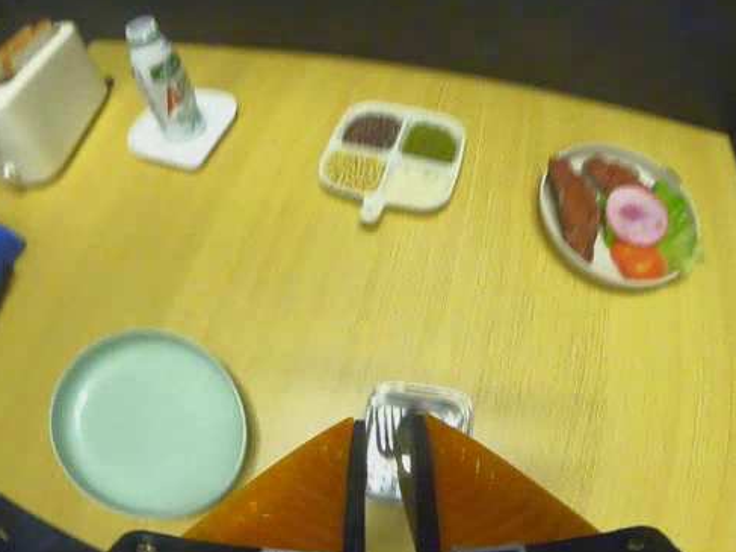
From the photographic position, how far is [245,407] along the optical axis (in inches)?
16.25

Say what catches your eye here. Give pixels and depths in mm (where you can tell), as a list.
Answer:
- green plate [148, 422]: 400 mm
- wire cutlery holder [419, 406]

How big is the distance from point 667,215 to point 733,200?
165mm

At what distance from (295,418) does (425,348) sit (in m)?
0.139

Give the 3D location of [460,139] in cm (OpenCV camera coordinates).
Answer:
(10.9, -18.3, 54.7)

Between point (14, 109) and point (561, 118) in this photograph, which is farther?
point (561, 118)

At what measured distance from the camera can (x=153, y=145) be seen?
1.825 ft

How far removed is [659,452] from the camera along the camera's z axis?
378mm

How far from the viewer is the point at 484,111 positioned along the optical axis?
23.36 inches

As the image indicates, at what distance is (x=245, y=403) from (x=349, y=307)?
14.6cm

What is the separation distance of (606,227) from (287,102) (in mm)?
442

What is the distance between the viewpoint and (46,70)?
450 mm

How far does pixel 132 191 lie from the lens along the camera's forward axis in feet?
1.771

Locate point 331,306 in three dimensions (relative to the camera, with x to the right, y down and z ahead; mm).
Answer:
(-35, 34, 474)

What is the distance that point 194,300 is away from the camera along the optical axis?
47.5cm

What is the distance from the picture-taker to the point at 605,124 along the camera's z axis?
58.0 cm

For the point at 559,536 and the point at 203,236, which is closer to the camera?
the point at 559,536

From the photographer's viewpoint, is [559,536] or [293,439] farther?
[293,439]
